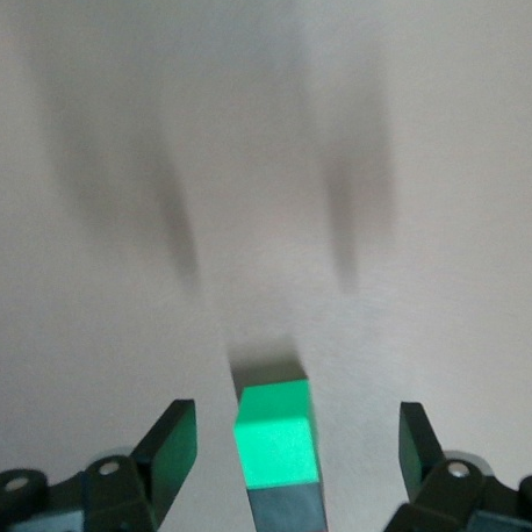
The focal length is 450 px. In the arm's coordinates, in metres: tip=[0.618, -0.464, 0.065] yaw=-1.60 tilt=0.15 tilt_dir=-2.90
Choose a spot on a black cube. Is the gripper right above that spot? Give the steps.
Black cube: at (289, 512)
Going straight down, the gripper lands at: (299, 413)
Gap right in the picture ≈ -0.005 m
Gap up in the picture ≈ -0.044 m
Picture right, in the arm's axes = (cos(yaw), sin(yaw)) = (cos(-1.60), sin(-1.60)) = (-0.029, -1.000)
Picture up, in the arm's axes = (-sin(yaw), cos(yaw)) = (1.000, -0.029)
Move = gap right × picture right + gap up × picture up = -0.005 × (-0.029, -1.000) + (-0.044) × (1.000, -0.029) = (-0.044, 0.006) m
Goal = tip + move = (0.618, -0.464) + (-0.044, 0.006) = (0.574, -0.458) m
Distance to move = √((-0.044)² + 0.006²) = 0.044 m
Lined up (within 0.02 m)? 0.044 ≥ 0.02, so no
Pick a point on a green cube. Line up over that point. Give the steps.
Green cube: at (277, 443)
Going straight down, the gripper lands at: (299, 413)
Gap right in the picture ≈ -0.009 m
Gap up in the picture ≈ -0.010 m
Picture right, in the arm's axes = (cos(yaw), sin(yaw)) = (cos(-1.60), sin(-1.60)) = (-0.029, -1.000)
Picture up, in the arm's axes = (-sin(yaw), cos(yaw)) = (1.000, -0.029)
Move = gap right × picture right + gap up × picture up = -0.009 × (-0.029, -1.000) + (-0.010) × (1.000, -0.029) = (-0.010, 0.009) m
Goal = tip + move = (0.618, -0.464) + (-0.010, 0.009) = (0.608, -0.455) m
Distance to move = √((-0.010)² + 0.009²) = 0.013 m
Already lined up (within 0.02 m)? 0.013 < 0.02, so yes
